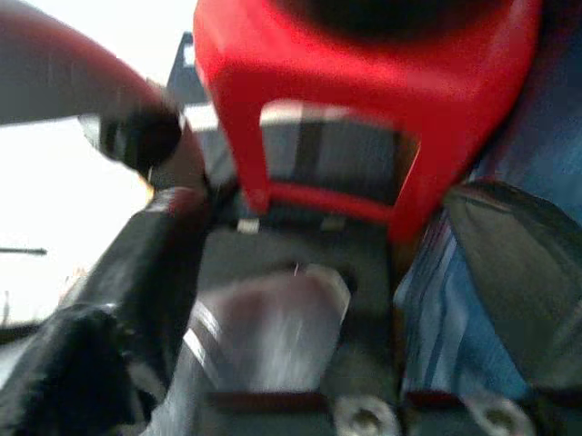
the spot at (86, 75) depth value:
10in
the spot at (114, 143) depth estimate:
14in
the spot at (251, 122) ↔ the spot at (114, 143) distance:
6in
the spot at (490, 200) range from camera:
3in
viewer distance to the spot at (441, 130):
13in
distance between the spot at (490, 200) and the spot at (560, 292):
1in
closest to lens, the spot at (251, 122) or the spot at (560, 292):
the spot at (560, 292)
